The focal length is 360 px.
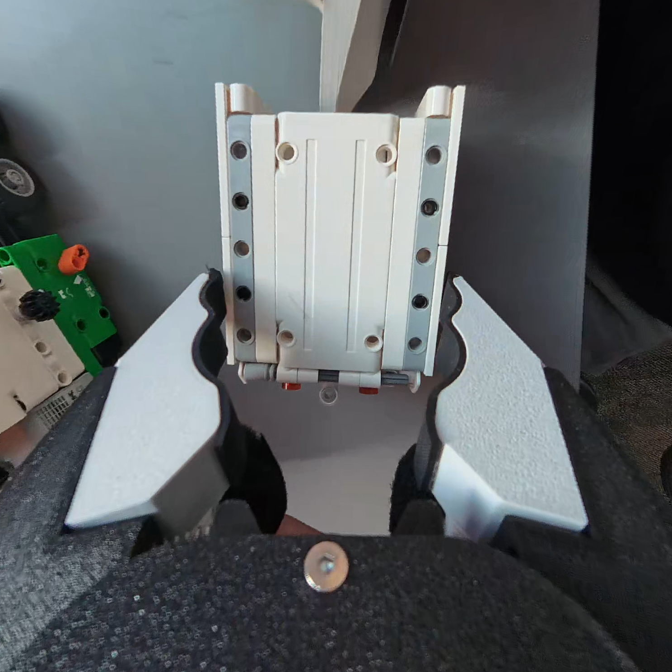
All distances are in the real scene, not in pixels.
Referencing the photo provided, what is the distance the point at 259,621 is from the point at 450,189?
117 mm

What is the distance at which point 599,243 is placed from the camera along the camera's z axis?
11.00 inches

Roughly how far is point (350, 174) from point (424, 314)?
5.4 centimetres

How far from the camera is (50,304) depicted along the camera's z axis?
147 mm

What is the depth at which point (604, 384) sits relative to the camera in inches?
40.24

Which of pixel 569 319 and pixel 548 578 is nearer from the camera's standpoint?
pixel 548 578

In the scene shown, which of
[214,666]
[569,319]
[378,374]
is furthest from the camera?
[569,319]

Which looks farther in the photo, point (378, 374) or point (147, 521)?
point (378, 374)

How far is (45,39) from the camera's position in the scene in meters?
0.153

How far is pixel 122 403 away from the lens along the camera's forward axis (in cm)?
8.0

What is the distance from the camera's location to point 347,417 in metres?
0.228

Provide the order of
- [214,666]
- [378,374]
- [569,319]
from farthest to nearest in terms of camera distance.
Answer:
[569,319] → [378,374] → [214,666]

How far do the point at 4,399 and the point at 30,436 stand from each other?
0.023 m

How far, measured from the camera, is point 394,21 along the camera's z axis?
0.127 metres

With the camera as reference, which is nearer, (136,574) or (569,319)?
(136,574)

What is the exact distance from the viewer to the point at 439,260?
124 millimetres

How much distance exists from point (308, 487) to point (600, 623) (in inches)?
8.66

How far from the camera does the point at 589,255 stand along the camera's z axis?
29.9 centimetres

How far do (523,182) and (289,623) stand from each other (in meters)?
0.184

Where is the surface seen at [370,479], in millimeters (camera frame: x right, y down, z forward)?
(23, 93, 247)

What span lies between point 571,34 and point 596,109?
0.106 metres

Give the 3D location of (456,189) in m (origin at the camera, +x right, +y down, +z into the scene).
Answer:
(0.057, -0.070, 0.168)

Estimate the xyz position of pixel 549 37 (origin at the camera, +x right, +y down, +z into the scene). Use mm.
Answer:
(87, -122, 141)
